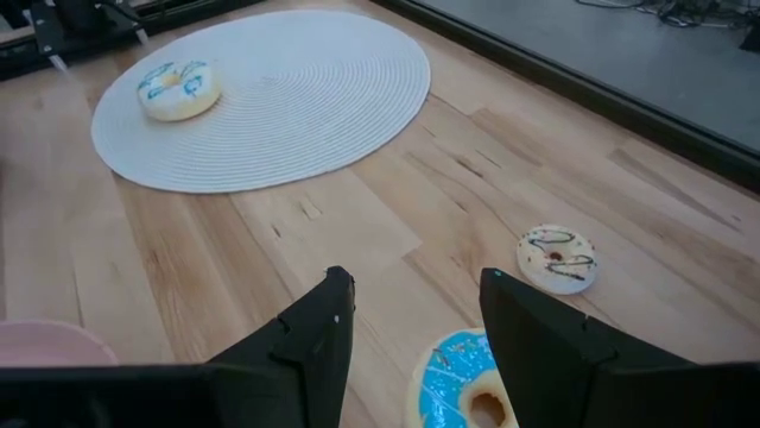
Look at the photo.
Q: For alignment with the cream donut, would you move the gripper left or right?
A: The cream donut? left.
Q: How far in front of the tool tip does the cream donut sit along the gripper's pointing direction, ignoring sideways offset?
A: That'd be 12.0in.
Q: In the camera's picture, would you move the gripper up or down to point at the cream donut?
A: That's a move up.
